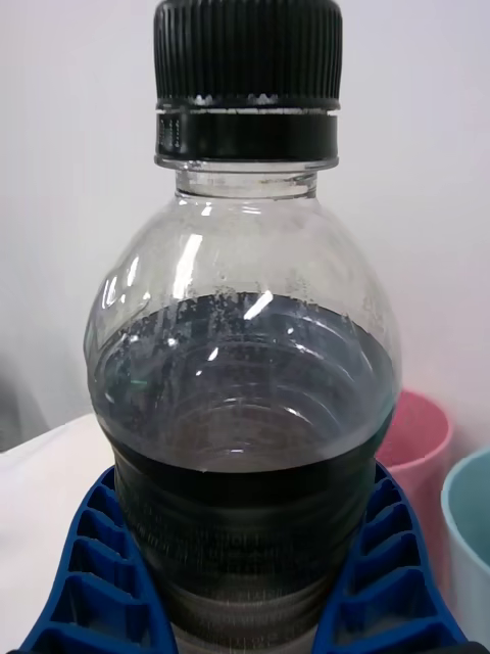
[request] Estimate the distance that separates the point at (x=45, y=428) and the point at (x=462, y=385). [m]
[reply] 1.450
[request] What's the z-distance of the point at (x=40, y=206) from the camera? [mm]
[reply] 919
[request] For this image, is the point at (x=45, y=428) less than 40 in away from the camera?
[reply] no
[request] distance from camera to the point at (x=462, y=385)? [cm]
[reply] 40.1
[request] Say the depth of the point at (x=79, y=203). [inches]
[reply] 31.7
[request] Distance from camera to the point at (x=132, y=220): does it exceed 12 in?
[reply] yes
